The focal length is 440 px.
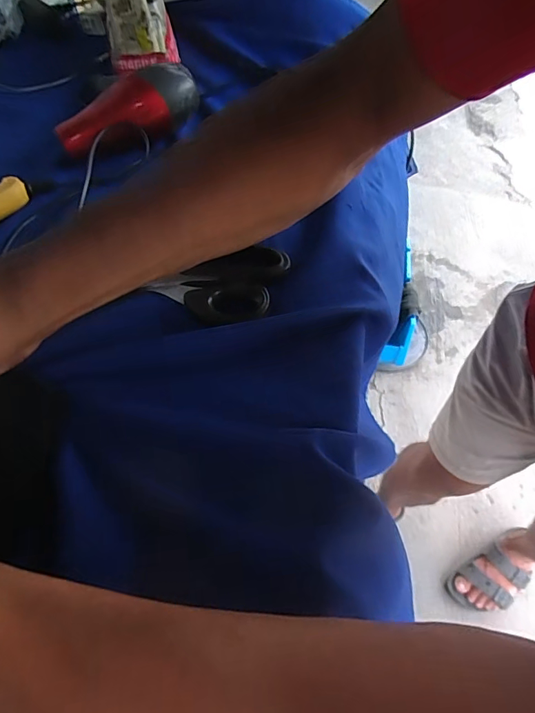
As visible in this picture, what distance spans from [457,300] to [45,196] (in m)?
1.38

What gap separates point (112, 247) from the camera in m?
0.21

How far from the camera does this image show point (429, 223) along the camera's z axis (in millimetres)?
1668

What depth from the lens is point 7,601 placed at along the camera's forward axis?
0.438ft

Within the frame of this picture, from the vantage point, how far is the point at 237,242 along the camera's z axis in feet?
0.85

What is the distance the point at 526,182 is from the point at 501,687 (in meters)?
2.22

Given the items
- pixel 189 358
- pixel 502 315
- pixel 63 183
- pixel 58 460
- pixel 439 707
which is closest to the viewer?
pixel 439 707

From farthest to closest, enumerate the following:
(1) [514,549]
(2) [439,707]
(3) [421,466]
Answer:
(1) [514,549]
(3) [421,466]
(2) [439,707]

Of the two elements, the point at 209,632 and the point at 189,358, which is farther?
the point at 189,358

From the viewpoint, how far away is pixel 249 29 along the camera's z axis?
1.793 feet

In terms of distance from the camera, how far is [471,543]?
1.12m

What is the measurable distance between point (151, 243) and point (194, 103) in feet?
0.97

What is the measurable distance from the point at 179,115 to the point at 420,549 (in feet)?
3.51

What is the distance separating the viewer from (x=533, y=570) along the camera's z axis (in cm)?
104.0

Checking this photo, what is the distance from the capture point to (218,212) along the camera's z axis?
0.767 feet

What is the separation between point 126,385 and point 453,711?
232 mm

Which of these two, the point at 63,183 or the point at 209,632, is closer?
the point at 209,632

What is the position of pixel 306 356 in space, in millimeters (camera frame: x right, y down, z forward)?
(27, -2, 311)

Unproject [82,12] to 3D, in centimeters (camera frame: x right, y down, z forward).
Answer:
(-27.9, -52.3, 62.8)

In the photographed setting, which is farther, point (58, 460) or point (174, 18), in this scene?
point (174, 18)

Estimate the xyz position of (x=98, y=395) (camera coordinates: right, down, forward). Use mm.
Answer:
(-107, 23, 282)

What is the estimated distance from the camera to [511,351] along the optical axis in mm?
562

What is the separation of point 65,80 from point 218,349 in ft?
1.55
